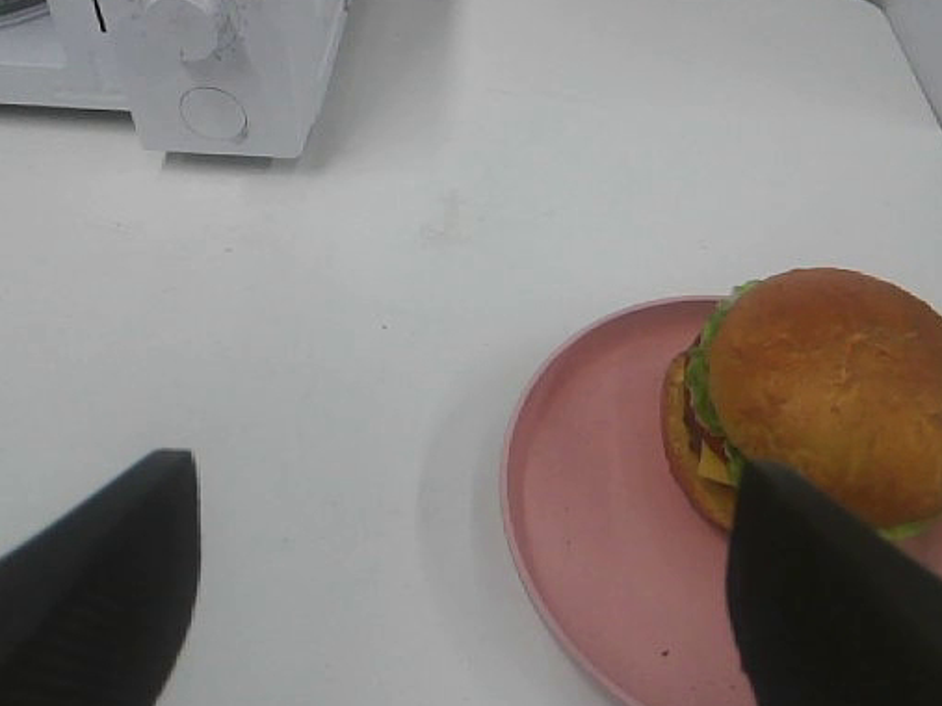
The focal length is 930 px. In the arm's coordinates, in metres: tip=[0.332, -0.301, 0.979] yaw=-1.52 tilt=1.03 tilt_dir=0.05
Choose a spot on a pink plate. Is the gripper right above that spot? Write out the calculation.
Pink plate: at (604, 558)
Going straight down, the gripper lands: below the image
Gap right in the image ~ 0.060 m
Gap up in the image ~ 0.092 m
Image right, in the arm's axes = (cos(yaw), sin(yaw)) = (cos(-1.52), sin(-1.52)) = (0.051, -0.999)
Image up, in the arm's axes = (-sin(yaw), cos(yaw)) = (0.999, 0.051)
Move = gap right * image right + gap up * image up = 0.060 * (0.051, -0.999) + 0.092 * (0.999, 0.051) = (0.095, -0.055) m
Goal = tip + move = (0.332, -0.301) + (0.095, -0.055) = (0.427, -0.356) m
Length of the move = sqrt(0.095**2 + (-0.055)**2) = 0.110 m
Lined up (within 0.02 m)? 0.110 >= 0.02, so no
